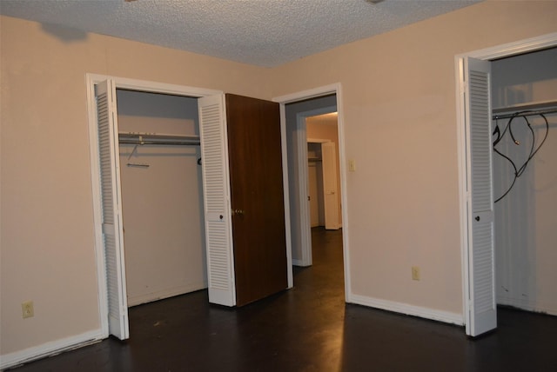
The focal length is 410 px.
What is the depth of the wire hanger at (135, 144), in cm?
435.2
